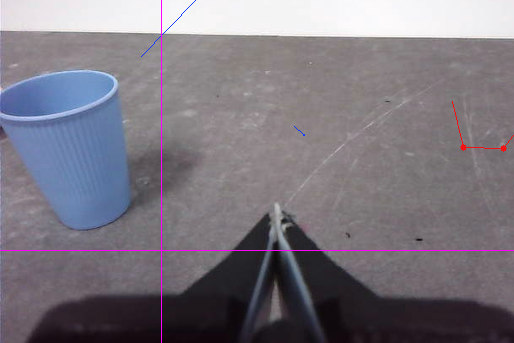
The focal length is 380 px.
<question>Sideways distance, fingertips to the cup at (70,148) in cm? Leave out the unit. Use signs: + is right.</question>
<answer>-13.7</answer>
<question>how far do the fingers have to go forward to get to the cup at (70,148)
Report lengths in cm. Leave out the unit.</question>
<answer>12.3</answer>
